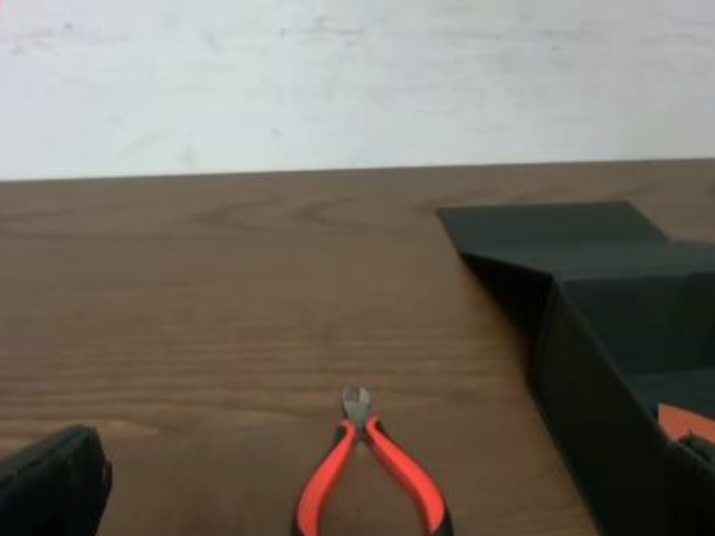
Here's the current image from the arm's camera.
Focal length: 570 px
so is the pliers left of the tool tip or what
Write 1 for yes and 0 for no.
1
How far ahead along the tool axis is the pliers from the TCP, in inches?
6.8
